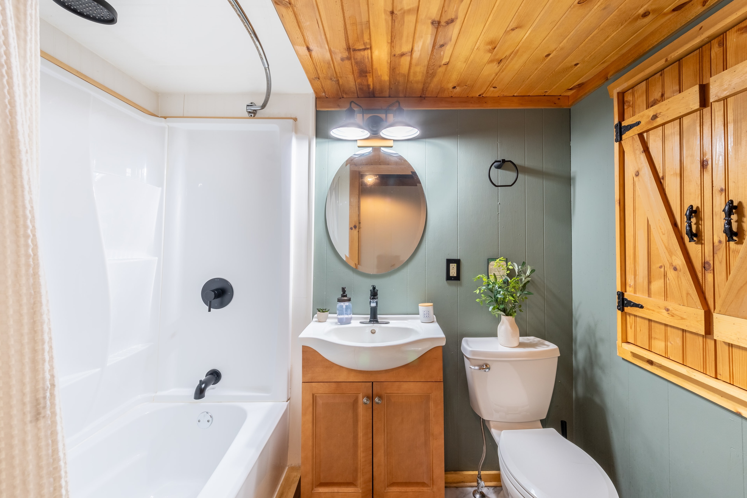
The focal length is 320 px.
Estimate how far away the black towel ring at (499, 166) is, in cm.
186.9
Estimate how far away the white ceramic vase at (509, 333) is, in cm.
165.9
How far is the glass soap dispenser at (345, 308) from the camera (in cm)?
175.4
